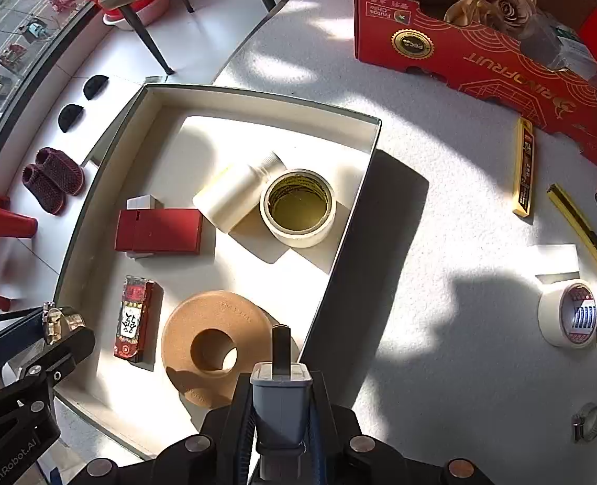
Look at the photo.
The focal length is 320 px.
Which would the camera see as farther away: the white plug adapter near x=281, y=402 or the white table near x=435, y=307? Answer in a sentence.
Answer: Comparing the white table near x=435, y=307 and the white plug adapter near x=281, y=402, the more distant object is the white table.
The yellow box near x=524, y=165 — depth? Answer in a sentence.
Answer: The yellow box near x=524, y=165 appears at a camera distance of 223 mm.
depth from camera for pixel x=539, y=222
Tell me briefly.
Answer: Along the camera's viewing axis, pixel x=539, y=222 is 220 mm out.
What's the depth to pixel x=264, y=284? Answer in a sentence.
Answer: Seen from the camera, pixel x=264, y=284 lies at a depth of 227 mm.
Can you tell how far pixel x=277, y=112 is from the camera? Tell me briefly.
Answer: From the lens, pixel x=277, y=112 is about 246 mm away.
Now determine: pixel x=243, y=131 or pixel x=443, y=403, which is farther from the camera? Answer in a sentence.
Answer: As for pixel x=243, y=131 and pixel x=443, y=403, the farther away is pixel x=243, y=131.
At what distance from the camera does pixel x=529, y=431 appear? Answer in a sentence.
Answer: Relative to the camera, pixel x=529, y=431 sits at a depth of 181 mm.
